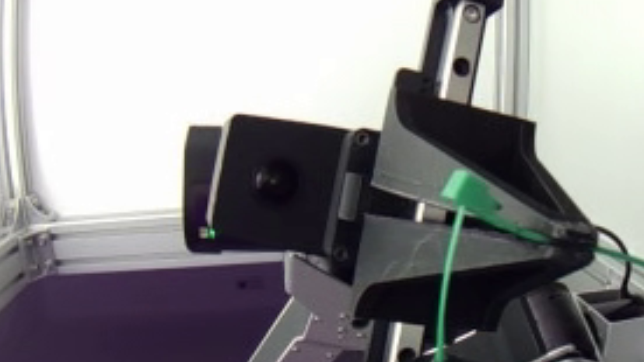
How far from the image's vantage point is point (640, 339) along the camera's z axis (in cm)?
36.2

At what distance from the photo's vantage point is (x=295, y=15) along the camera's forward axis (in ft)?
2.392

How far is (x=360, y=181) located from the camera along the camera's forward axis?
7.04 inches

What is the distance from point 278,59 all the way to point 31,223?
0.448 m

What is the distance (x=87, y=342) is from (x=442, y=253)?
87.11 inches

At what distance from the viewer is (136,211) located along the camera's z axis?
30.48 inches

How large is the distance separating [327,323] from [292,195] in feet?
0.434

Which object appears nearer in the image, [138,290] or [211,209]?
[211,209]

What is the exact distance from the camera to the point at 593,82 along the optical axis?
53.8 cm

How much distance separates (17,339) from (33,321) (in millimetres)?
138

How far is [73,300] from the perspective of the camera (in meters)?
2.132

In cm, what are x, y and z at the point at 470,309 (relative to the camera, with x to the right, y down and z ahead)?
(4.5, 4.0, 15.7)

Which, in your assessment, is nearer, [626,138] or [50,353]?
[626,138]

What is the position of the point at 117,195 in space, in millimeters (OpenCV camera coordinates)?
(-314, 16, 769)

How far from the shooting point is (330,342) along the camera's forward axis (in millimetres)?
312

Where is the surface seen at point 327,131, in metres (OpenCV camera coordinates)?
(0.002, -0.017, 0.190)

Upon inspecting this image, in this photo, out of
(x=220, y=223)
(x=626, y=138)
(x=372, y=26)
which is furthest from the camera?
(x=372, y=26)

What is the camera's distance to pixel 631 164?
0.469 meters

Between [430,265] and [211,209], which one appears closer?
[430,265]

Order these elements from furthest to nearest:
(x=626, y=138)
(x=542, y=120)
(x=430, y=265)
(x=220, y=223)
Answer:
(x=542, y=120) > (x=626, y=138) > (x=220, y=223) > (x=430, y=265)

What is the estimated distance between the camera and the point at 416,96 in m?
0.158

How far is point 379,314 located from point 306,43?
2.058ft

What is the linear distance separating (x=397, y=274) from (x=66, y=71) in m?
0.746
